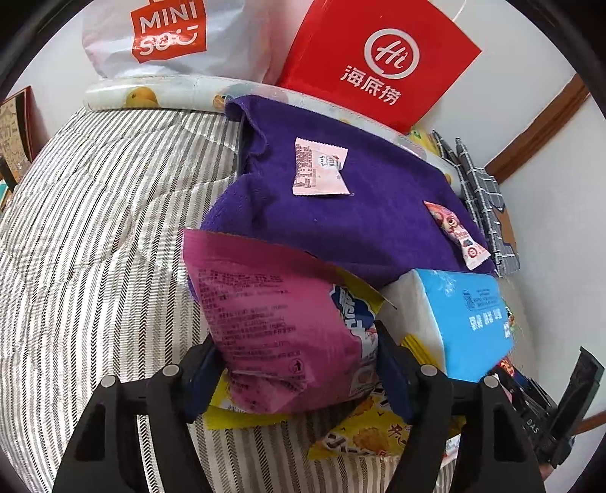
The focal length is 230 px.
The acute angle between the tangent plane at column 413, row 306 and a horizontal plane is 88°.
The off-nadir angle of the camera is 40°.
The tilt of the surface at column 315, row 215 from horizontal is 1°.
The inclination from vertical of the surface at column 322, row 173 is 72°.
